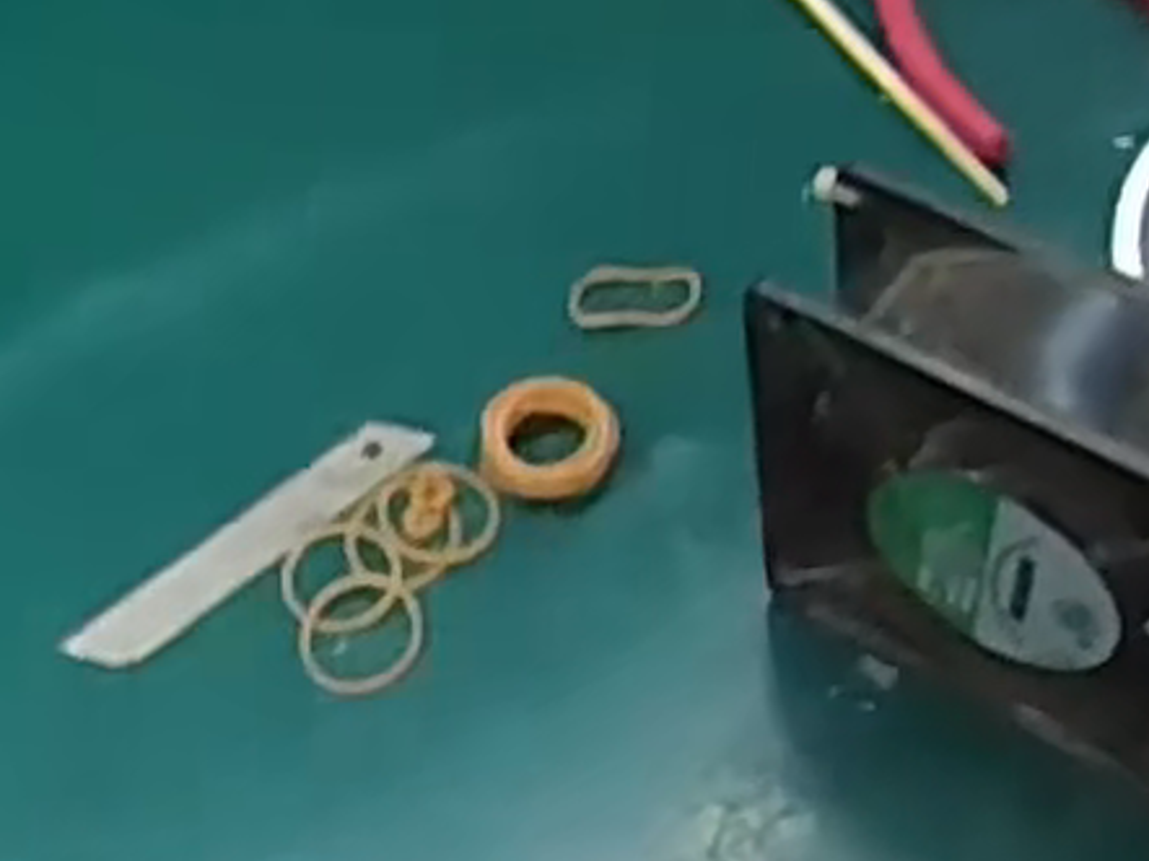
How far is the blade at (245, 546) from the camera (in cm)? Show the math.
Endpoints: (86, 666), (414, 429)
Real size ≈ 10.2 cm
Size in the image = √((414 - 86)² + (666 - 429)²) = 405 px
Focal length ≈ 2000 px
Distance from the camera = focal length × real size / size in the image = 2000 × 10.2 / 405 = 50.4 cm
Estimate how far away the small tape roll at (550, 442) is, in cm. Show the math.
Endpoints: (478, 442), (622, 442)
Real size ≈ 3.7 cm
Size in the image = 622 - 478 = 144 px
Distance from the camera = focal length × real size / size in the image = 2000 × 3.7 / 144 = 51.4 cm
